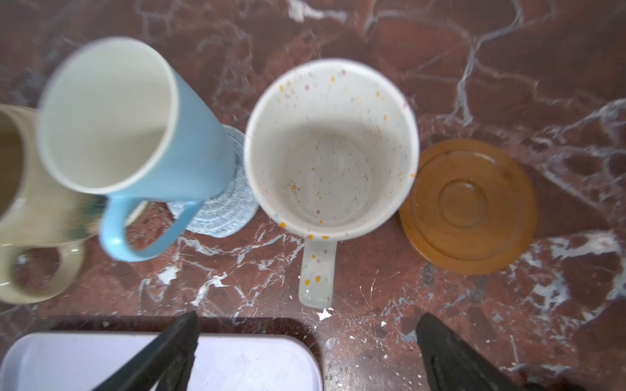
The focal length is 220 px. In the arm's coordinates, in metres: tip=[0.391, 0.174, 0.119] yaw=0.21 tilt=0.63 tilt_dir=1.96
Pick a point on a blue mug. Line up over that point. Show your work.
Blue mug: at (111, 111)
Spot straight below the gripper: (307, 306)
Gap right in the image ≈ -0.133 m
Gap up in the image ≈ 0.113 m
Image right, in the arm's axes = (cos(yaw), sin(yaw)) = (cos(0.21), sin(0.21)) = (0.978, 0.208)
Image up, in the arm's axes = (-sin(yaw), cos(yaw)) = (-0.208, 0.978)
Move = gap right × image right + gap up × image up = -0.133 × (0.978, 0.208) + 0.113 × (-0.208, 0.978) = (-0.154, 0.083) m
Goal = tip + move = (0.391, 0.174) + (-0.154, 0.083) = (0.237, 0.257) m
Distance to move = √((-0.154)² + 0.083²) = 0.175 m
Lined up already (within 0.02 m)? 0.175 ≥ 0.02, so no
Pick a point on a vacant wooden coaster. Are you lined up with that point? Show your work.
Vacant wooden coaster: at (468, 206)
Spot straight below the gripper: (307, 306)
Gap right in the image ≈ 0.131 m
Gap up in the image ≈ 0.056 m
Image right, in the arm's axes = (cos(yaw), sin(yaw)) = (cos(0.21), sin(0.21)) = (0.978, 0.208)
Image up, in the arm's axes = (-sin(yaw), cos(yaw)) = (-0.208, 0.978)
Move = gap right × image right + gap up × image up = 0.131 × (0.978, 0.208) + 0.056 × (-0.208, 0.978) = (0.116, 0.082) m
Goal = tip + move = (0.391, 0.174) + (0.116, 0.082) = (0.507, 0.256) m
Distance to move = √(0.116² + 0.082²) = 0.142 m
Lined up (within 0.02 m)? 0.142 ≥ 0.02, so no
